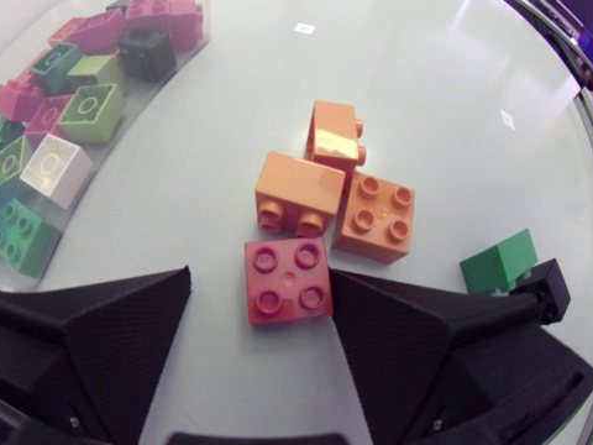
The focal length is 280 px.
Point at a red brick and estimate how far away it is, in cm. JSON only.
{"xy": [287, 281], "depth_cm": 10.0}
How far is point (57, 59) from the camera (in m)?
0.08
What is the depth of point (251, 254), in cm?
10.4
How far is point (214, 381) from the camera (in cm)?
10.1
